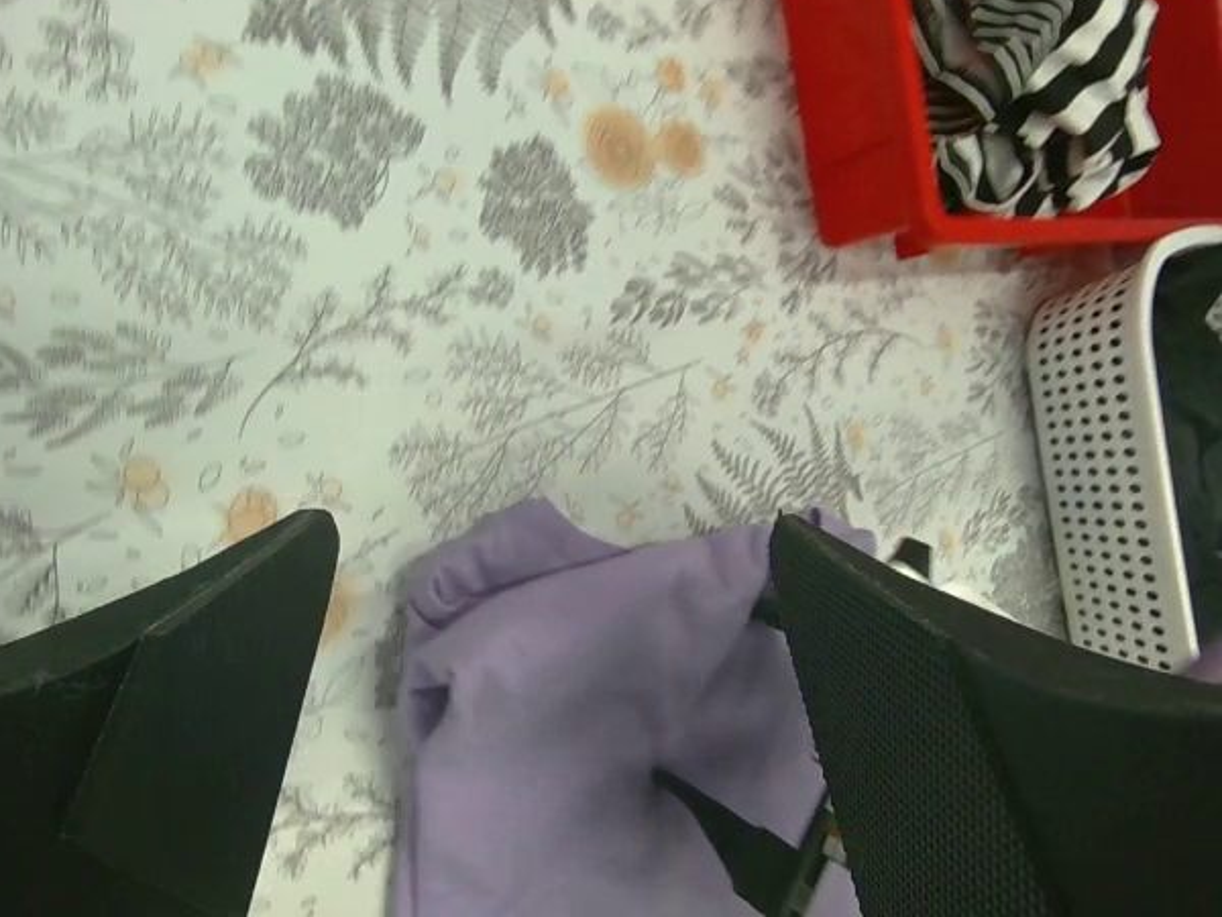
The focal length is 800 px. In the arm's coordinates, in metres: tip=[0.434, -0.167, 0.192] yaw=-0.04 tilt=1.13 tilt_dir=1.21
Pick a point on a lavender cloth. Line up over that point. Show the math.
Lavender cloth: pixel (573, 663)
Spot straight below the gripper: (294, 542)
Gap right in the image ≈ 0.111 m
Gap up in the image ≈ -0.048 m
Image right, in the arm's axes = (cos(yaw), sin(yaw)) = (cos(-0.04), sin(-0.04)) = (0.999, -0.040)
Image up, in the arm's axes = (-sin(yaw), cos(yaw)) = (0.040, 0.999)
Move = gap right · image right + gap up · image up = 0.111 · (0.999, -0.040) + (-0.048) · (0.040, 0.999) = (0.109, -0.052) m
Goal = tip + move = (0.434, -0.167) + (0.109, -0.052) = (0.543, -0.219) m
Distance to move = √(0.109² + (-0.052)²) = 0.121 m
Lined up to begin with (within 0.02 m)? 0.121 ≥ 0.02, so no
